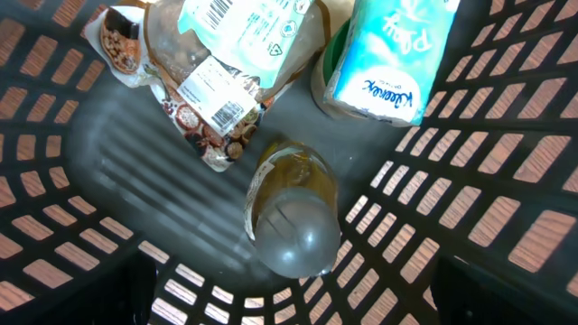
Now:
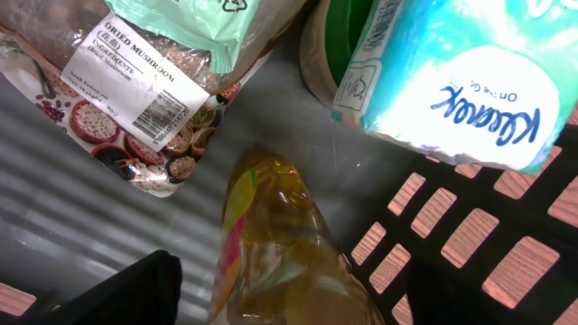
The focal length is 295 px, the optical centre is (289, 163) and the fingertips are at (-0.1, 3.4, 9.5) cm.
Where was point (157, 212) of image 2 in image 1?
[214, 185]
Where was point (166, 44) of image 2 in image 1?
[236, 73]
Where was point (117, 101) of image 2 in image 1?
[205, 103]
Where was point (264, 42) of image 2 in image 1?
[289, 74]
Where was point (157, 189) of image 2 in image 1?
[217, 164]
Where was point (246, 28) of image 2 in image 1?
[280, 64]
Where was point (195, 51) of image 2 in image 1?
[251, 77]
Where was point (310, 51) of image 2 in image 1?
[316, 78]
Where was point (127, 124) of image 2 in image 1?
[208, 117]
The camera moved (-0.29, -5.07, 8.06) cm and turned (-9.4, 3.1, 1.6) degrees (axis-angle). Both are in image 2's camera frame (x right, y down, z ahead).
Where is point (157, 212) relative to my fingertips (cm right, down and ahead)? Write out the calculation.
In image 1: (214, 185)
Lens distortion: small
With the camera's turn undone = (214, 185) rotated by (9.4, -3.1, -1.6) degrees = (197, 139)
Parallax in y = 139 - 212 = -73 px
Pixels from centre = 139 - 163 = -24 px
Depth = (focal length * move down - pixels from centre * move ahead) / parallax = (295 * (-5.07) - (-24) * 8.06) / (-73) = (-1495.65 - (-193.44)) / (-73) = -1302.21 / (-73) = 17.8 cm
Right of the camera = (x - centre x) * depth / focal length = (157 - 289) * 17.8 / 295 = -8.0 cm
Down from the camera = (y - centre y) * depth / focal length = (212 - 163) * 17.8 / 295 = 3.0 cm
From the fingertips = (right, down, depth) - fingertips = (-8.0, 3.0, 17.8) - (-0.1, 3.4, 9.5) = (-7.9, -0.4, 8.3) cm
If I closed now, would that point be between the fingertips? no
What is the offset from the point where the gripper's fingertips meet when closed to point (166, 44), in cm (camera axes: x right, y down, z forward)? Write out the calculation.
In image 1: (236, 73)
Lens distortion: small
With the camera's turn undone = (236, 73) rotated by (9.4, -3.1, -1.6) degrees = (212, 17)
Parallax in x = 212 - 166 = 46 px
Pixels from centre = 212 - 289 = -77 px
Depth = (focal length * move right - pixels from centre * move ahead) / parallax = (295 * (-0.29) - (-77) * 8.06) / 46 = (-85.55 - (-620.62)) / 46 = 535.07 / 46 = 11.6 cm
Right of the camera = (x - centre x) * depth / focal length = (166 - 289) * 11.6 / 295 = -4.8 cm
Down from the camera = (y - centre y) * depth / focal length = (44 - 163) * 11.6 / 295 = -4.7 cm
From the fingertips = (right, down, depth) - fingertips = (-4.8, -4.7, 11.6) - (-0.1, 3.4, 9.5) = (-4.7, -8.1, 2.1) cm
If I closed now, would that point be between the fingertips? no
